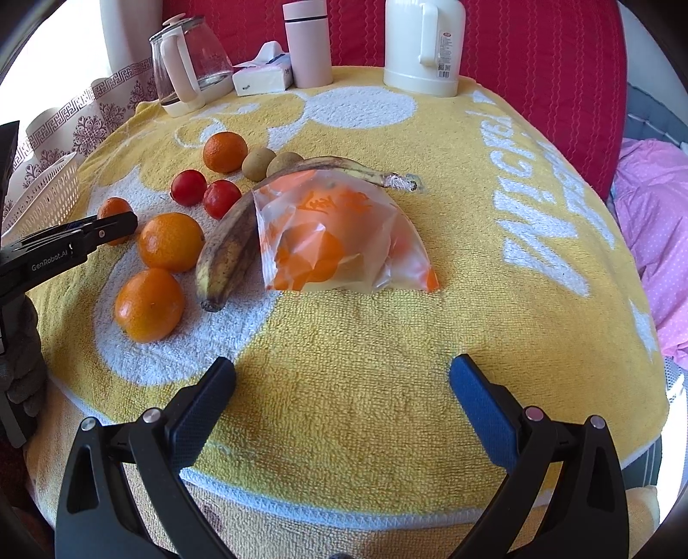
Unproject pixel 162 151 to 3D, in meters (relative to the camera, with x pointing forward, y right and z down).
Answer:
(0.248, -0.228, -0.168)

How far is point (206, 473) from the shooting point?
0.258ft

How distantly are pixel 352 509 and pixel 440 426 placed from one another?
1.93 inches

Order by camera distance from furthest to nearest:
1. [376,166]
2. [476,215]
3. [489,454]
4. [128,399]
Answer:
1. [376,166]
2. [476,215]
3. [128,399]
4. [489,454]

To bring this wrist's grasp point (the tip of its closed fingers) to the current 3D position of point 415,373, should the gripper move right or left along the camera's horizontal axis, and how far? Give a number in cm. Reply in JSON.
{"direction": "right", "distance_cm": 3.0}

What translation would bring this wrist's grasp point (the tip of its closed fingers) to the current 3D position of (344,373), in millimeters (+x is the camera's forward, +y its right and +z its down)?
(-22, 0, 1)

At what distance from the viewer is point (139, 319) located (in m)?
0.099

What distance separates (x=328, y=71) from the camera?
0.320 metres

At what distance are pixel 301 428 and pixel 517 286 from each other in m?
0.132

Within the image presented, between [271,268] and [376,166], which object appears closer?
[271,268]

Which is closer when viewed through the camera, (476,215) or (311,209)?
(311,209)

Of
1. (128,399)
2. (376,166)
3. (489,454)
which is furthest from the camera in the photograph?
(376,166)

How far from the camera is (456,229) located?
0.495 ft

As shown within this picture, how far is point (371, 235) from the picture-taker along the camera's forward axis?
10.8cm

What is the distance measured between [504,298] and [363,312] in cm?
7.7

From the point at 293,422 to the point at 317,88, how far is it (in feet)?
1.349

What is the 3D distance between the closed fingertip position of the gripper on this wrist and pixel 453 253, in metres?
0.083

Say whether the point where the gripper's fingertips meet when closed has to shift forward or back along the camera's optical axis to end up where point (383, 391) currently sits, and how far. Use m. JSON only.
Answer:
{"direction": "back", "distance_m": 0.027}

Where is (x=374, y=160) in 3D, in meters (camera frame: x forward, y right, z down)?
(0.195, 0.026, -0.099)

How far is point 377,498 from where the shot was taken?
2.93 inches

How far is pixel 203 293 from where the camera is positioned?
0.358ft

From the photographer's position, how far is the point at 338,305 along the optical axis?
0.126 metres

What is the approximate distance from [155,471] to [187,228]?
0.126m

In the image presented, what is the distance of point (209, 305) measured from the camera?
0.109 m

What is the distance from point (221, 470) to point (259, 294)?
0.088 metres

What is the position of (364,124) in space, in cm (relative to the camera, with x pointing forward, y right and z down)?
(23.4, 2.3, -16.2)

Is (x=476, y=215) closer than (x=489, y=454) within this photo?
No
